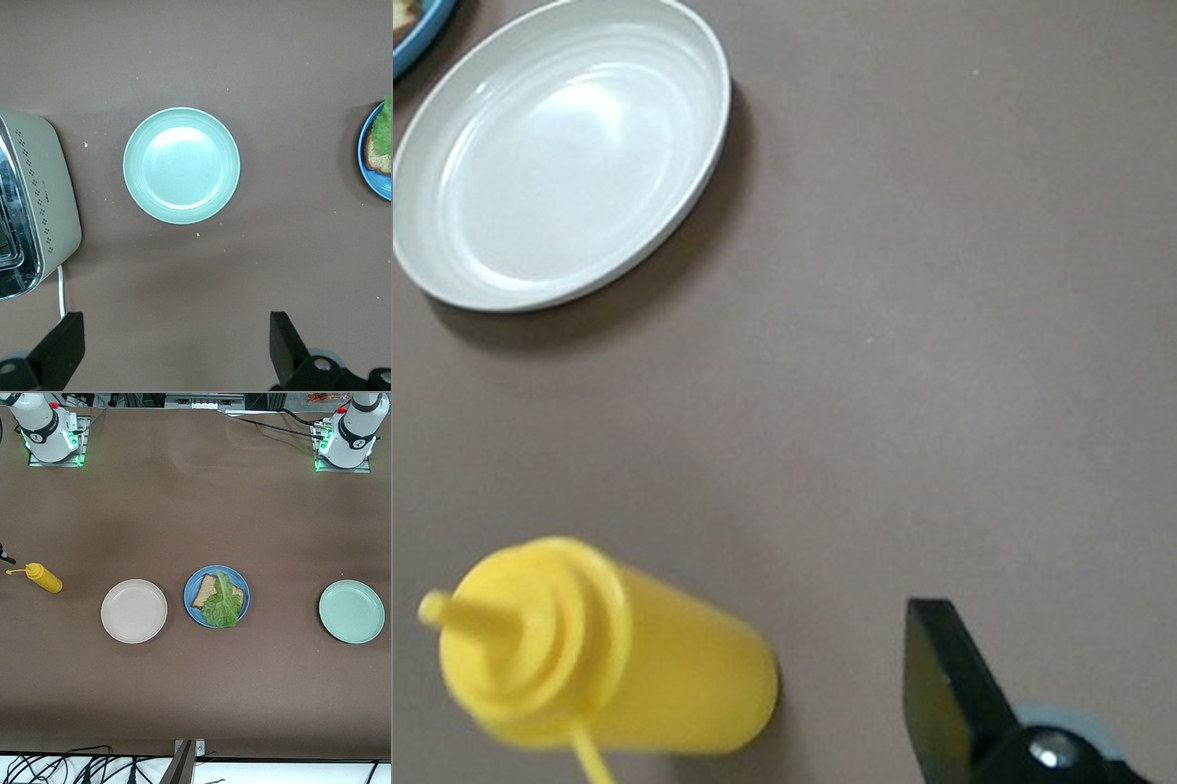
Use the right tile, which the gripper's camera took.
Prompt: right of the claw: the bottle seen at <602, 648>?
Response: no

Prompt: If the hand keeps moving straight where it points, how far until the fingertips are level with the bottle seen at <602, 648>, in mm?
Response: 39 mm

